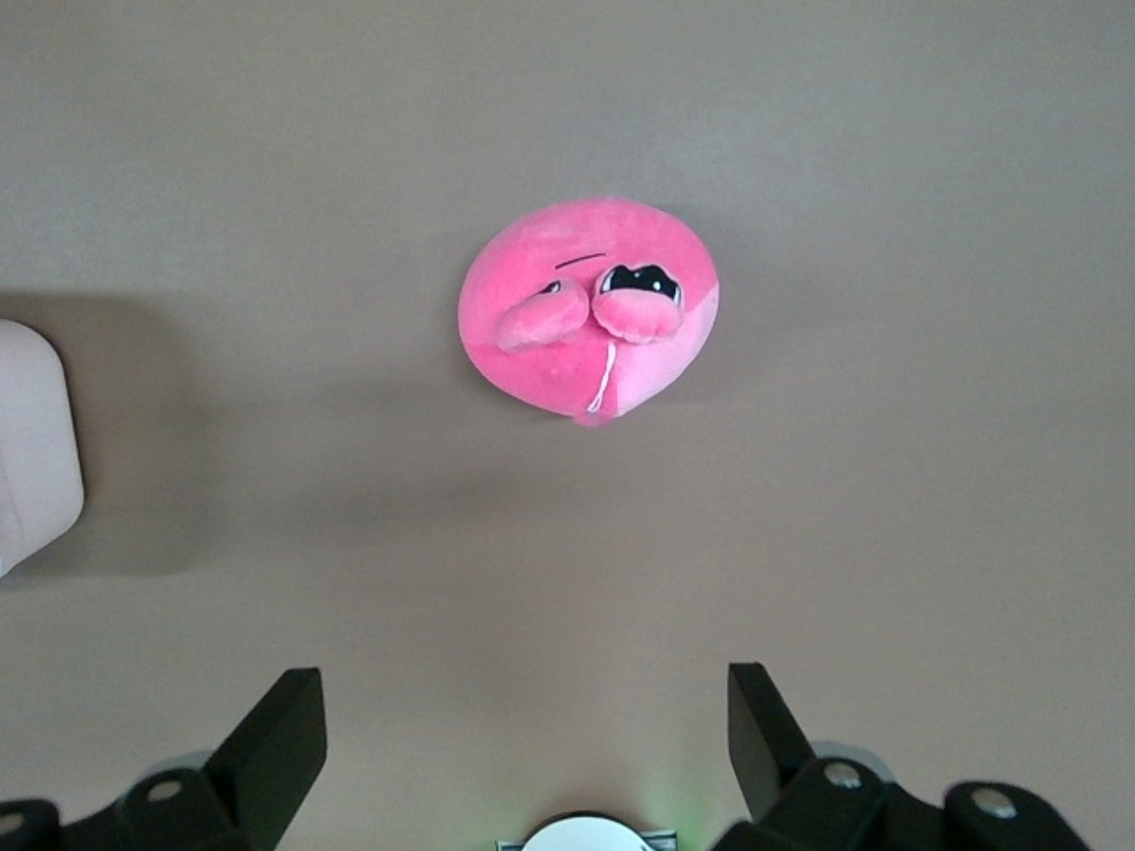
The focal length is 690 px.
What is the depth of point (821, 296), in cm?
57.2
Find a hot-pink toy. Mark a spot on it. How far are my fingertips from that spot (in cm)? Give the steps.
Where the fingertips would meet: at (526, 678), depth ≈ 16.4 cm
Hot-pink toy: at (589, 302), depth ≈ 43.0 cm
Forward = object depth - fingertip depth = 43.0 - 16.4 = 26.6 cm
Right of the fingertips ≈ 2.2 cm
Down from the fingertips ≈ -13.9 cm
Straight-line distance = √(forward² + right² + down²) = √(26.6² + 2.2² + (-13.9)²) = 30.1 cm
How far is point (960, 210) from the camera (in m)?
0.55
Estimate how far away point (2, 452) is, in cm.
49.1
